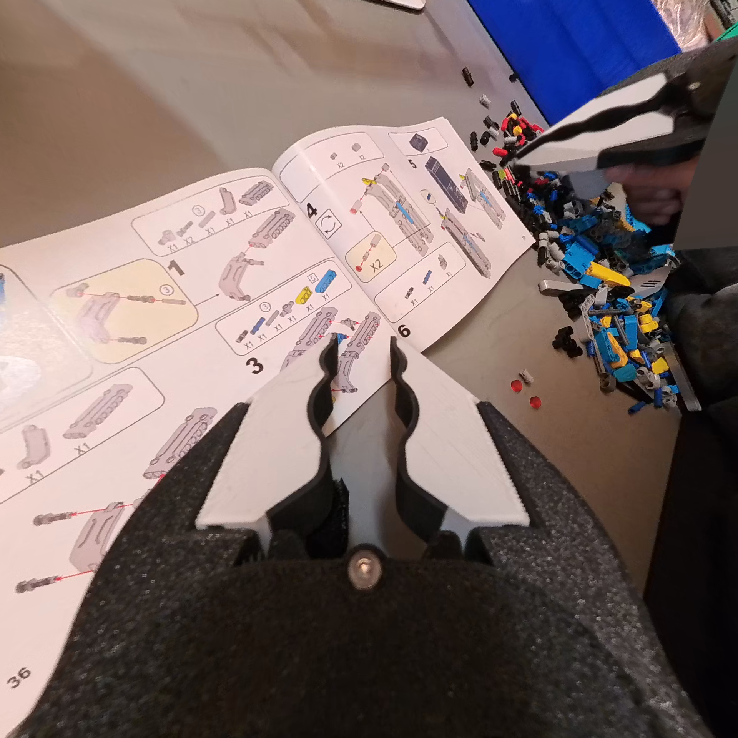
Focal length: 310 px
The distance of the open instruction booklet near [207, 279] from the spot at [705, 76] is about 34.2 cm.
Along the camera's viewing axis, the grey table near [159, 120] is 14.7 cm out.
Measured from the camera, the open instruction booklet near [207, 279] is 13.5 cm away.
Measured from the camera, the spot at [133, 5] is 15.7 cm away.
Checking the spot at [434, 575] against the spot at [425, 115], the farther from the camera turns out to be the spot at [425, 115].
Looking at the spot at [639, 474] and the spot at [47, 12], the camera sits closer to the spot at [47, 12].
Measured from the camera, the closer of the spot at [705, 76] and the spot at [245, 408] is the spot at [245, 408].
